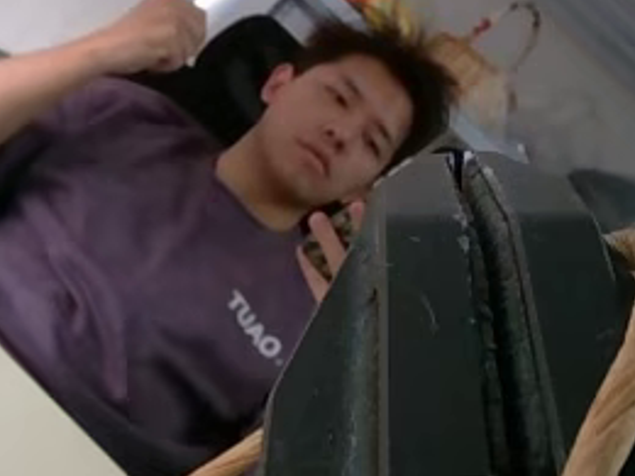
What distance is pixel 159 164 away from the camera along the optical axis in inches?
41.53

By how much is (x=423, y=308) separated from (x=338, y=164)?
1.00 meters

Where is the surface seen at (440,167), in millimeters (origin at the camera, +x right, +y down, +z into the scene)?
(11, -6, 86)

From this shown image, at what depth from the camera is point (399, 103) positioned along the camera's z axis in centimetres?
108.8

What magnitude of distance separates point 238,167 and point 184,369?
253 mm

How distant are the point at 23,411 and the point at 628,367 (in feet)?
1.99

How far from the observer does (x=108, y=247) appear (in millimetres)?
958

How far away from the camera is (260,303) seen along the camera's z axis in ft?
3.39

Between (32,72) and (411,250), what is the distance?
3.031 feet

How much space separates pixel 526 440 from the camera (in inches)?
2.49

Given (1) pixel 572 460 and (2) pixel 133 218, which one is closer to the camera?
(1) pixel 572 460

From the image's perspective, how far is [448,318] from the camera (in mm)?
68

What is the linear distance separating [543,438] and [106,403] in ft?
2.89

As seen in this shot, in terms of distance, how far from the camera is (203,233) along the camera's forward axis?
40.89 inches

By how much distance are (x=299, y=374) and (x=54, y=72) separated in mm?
915

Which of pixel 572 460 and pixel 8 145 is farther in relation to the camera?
pixel 8 145

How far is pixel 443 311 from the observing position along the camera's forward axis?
6.8 centimetres

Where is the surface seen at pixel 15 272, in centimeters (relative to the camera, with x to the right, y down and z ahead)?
(-28.0, 3.0, 91.7)

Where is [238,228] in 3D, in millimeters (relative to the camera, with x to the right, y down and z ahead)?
(-87, -13, 1068)

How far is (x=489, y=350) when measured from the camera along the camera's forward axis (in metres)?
0.07
